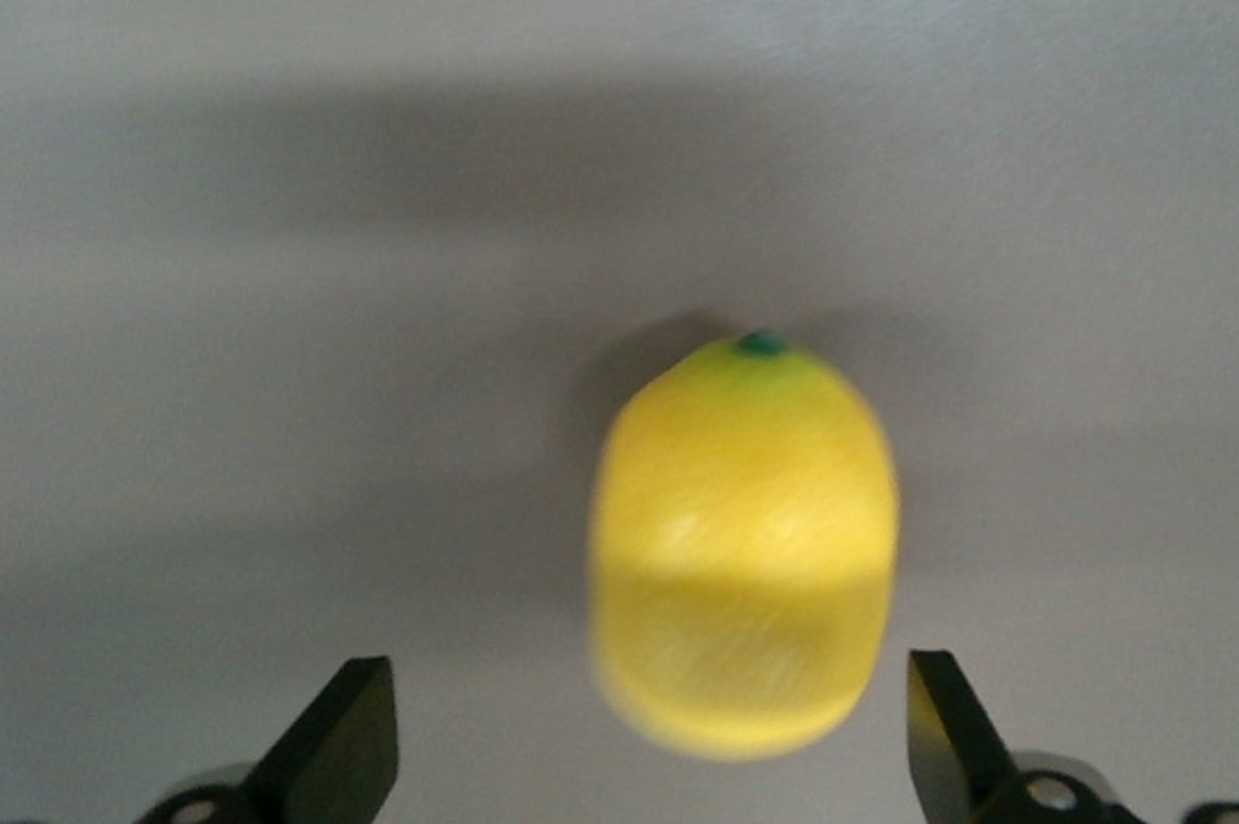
the small yellow lemon seen at (x=745, y=481) end-to-end length - 8.2 cm.
sensor-to-small yellow lemon seen at (x=745, y=481) distance - 15.1 cm.
the small yellow lemon seen at (x=745, y=481)_width - 5.7 cm.
